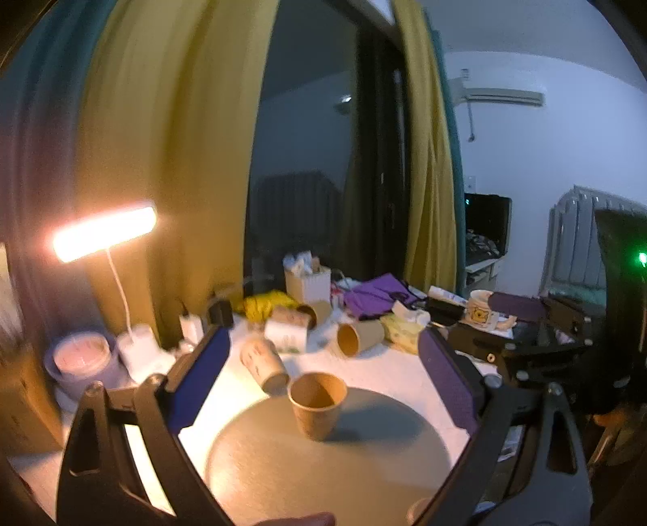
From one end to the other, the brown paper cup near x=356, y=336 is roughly 10.2 centimetres.
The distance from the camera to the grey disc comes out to 24.1 centimetres.
